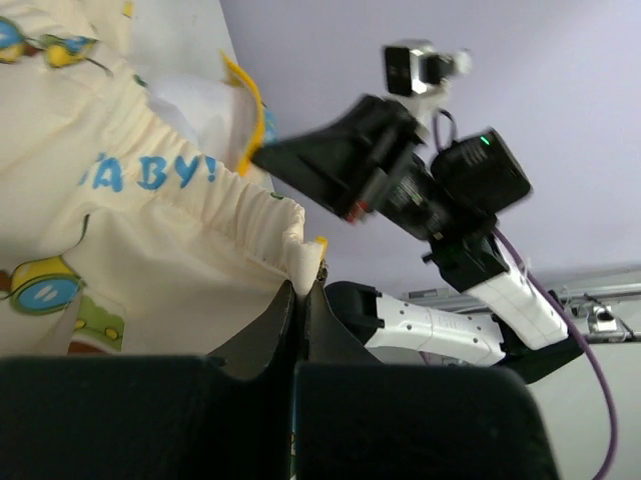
Give me the depth of the jacket at x=161, y=231. (in centimetres)
16.5 cm
How far does the camera sit from pixel x=282, y=123 in centimetres?
66.4 cm
For pixel x=576, y=153 and pixel x=282, y=443, which is farther from the camera?
pixel x=576, y=153
I'm trying to figure out if pixel x=179, y=326 or pixel x=370, y=39 is closer to the camera. Which?
pixel x=179, y=326
